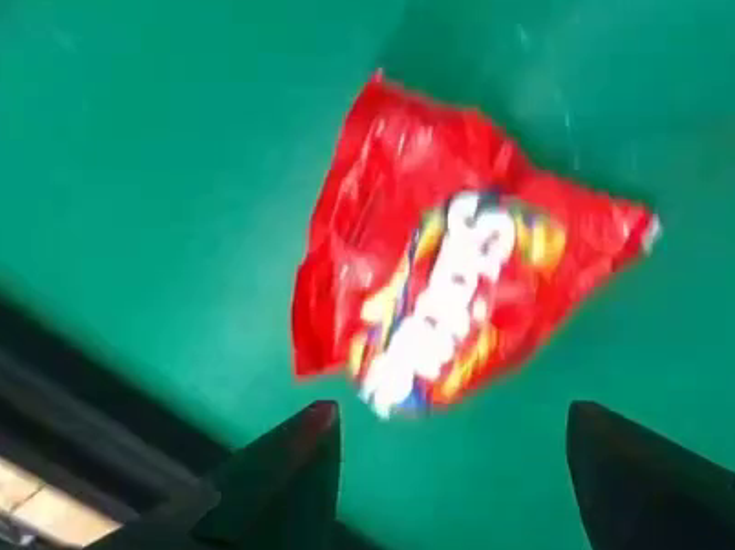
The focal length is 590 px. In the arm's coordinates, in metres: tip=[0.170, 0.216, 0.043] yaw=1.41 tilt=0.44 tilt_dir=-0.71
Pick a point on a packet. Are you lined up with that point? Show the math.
Packet: pixel (450, 269)
Spot straight below the gripper: (484, 336)
Offset right in the picture: about -0.008 m
Offset up in the picture: about 0.013 m
Picture right, in the arm's axes = (cos(yaw), sin(yaw)) = (cos(1.41), sin(1.41)) = (0.160, 0.987)
Picture up, in the arm's axes = (-sin(yaw), cos(yaw)) = (-0.987, 0.160)
Move = offset right * picture right + offset up * picture up = -0.008 * (0.160, 0.987) + 0.013 * (-0.987, 0.160) = (-0.014, -0.006) m
New position = tip + move = (0.170, 0.216) + (-0.014, -0.006) = (0.156, 0.210) m
Distance to move = sqrt((-0.014)^2 + (-0.006)^2) = 0.015 m
Lined up (within 0.02 m)? 0.015 < 0.02, so yes
